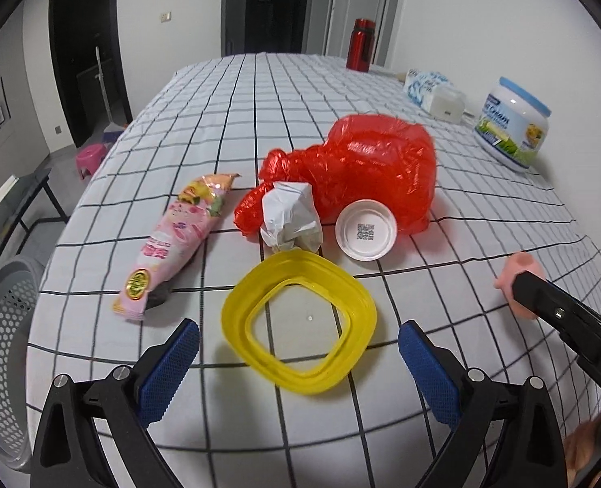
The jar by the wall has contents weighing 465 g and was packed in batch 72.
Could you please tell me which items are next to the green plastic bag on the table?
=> The plastic bag is red, not green.
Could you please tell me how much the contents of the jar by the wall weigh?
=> The contents of the jar by the wall weigh 465 g.
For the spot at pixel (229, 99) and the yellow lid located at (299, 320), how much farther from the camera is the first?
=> 0.213 m
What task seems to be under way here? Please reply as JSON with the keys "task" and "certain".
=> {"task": "possibly reaching for an item on the table", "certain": false}
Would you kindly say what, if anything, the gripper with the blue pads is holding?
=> The gripper is open and does not appear to be holding anything.
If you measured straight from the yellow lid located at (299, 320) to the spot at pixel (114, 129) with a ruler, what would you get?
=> 2.313 m
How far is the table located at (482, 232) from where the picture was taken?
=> 0.202 m
